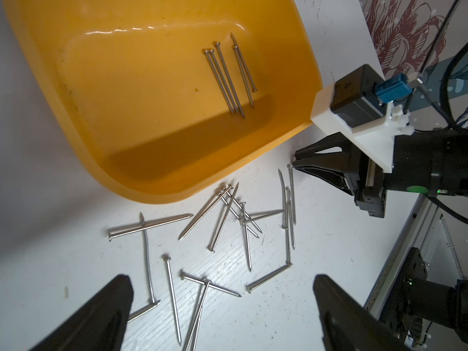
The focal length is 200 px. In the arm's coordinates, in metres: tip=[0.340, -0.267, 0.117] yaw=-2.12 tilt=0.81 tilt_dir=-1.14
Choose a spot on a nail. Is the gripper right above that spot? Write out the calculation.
Nail: pixel (166, 259)
Spot straight below the gripper: (168, 248)
Error right in the image ≈ -0.002 m
Error up in the image ≈ -0.008 m
Image right, in the arm's axes = (cos(yaw), sin(yaw)) = (cos(-2.12), sin(-2.12)) = (-0.522, -0.853)
Image up, in the arm's axes = (-sin(yaw), cos(yaw)) = (0.853, -0.522)
Move = error right × image right + error up × image up = -0.002 × (-0.522, -0.853) + (-0.008) × (0.853, -0.522) = (-0.006, 0.006) m
Target = tip + move = (0.340, -0.267) + (-0.006, 0.006) = (0.334, -0.261) m
Length of the move = √((-0.006)² + 0.006²) = 0.008 m
Lined up (within 0.02 m)? 0.008 < 0.02, so yes
